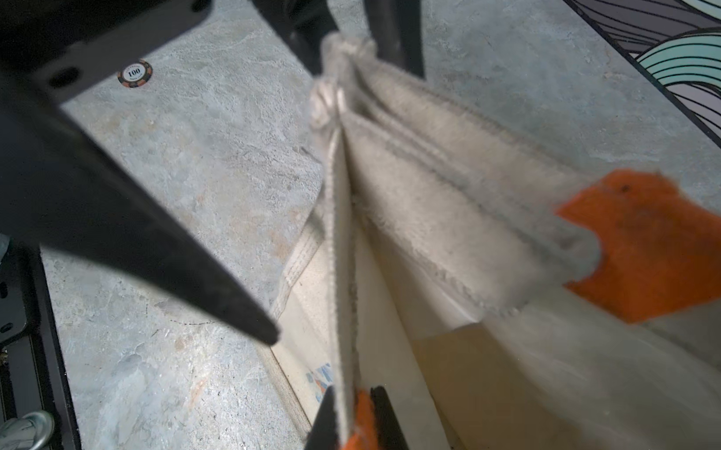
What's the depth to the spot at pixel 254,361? 10.4 inches
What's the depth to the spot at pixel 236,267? 11.6 inches
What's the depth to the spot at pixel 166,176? 12.8 inches
